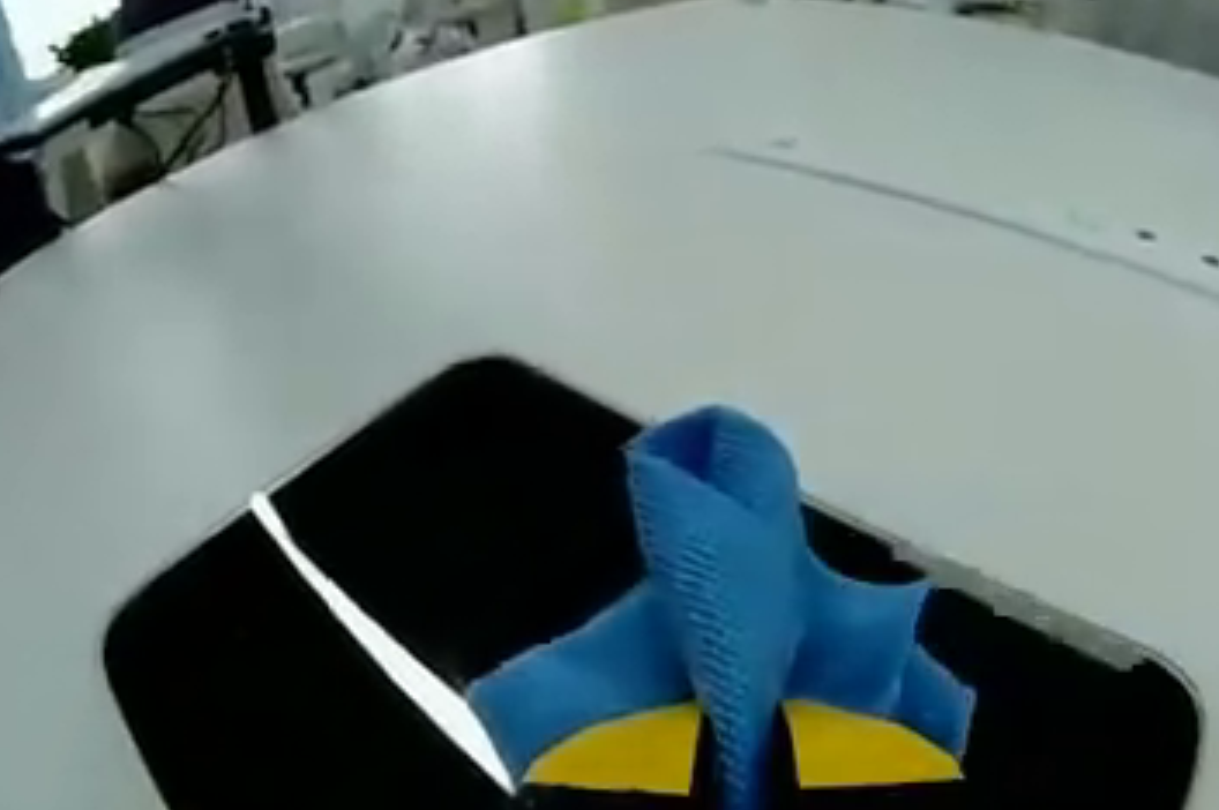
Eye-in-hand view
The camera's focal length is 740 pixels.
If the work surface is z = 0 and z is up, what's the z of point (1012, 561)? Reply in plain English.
Point (1012, 561) is 0.0 centimetres above the work surface.
